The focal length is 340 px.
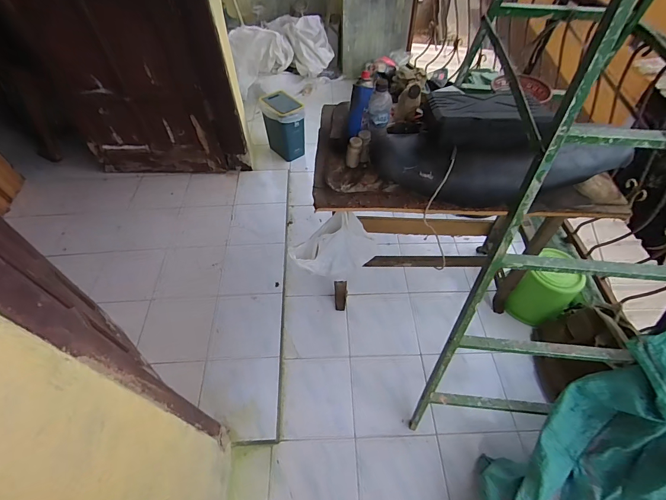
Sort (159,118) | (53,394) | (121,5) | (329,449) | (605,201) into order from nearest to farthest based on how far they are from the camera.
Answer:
(53,394), (605,201), (329,449), (121,5), (159,118)

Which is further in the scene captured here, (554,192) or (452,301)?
(452,301)

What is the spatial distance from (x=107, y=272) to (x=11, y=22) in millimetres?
1315

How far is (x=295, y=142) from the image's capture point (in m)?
2.163

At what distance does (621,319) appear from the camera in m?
1.420

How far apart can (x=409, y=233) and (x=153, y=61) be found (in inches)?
60.33

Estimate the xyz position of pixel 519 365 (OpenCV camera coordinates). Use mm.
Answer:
(781, 481, 1430)

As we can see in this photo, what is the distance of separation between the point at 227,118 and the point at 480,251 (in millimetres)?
1540

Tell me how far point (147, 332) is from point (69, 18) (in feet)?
4.978

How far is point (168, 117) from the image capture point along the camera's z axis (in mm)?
1881

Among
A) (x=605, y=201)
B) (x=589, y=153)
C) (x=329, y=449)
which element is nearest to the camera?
(x=589, y=153)

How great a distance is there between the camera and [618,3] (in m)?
0.525

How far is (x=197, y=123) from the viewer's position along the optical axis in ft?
6.222

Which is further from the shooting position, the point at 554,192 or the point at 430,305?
the point at 430,305

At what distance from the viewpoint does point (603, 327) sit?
52.79 inches

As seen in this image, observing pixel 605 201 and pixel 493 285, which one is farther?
pixel 493 285

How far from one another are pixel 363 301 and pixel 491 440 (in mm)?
741

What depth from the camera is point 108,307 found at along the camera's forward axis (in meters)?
1.527

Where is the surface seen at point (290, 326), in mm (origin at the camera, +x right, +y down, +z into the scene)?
(-193, 343, 1541)

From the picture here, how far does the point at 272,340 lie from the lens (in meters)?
1.459

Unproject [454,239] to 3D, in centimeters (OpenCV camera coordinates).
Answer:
(65.9, -5.9, 185.1)

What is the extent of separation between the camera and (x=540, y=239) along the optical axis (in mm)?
1288

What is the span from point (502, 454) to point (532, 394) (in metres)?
0.279
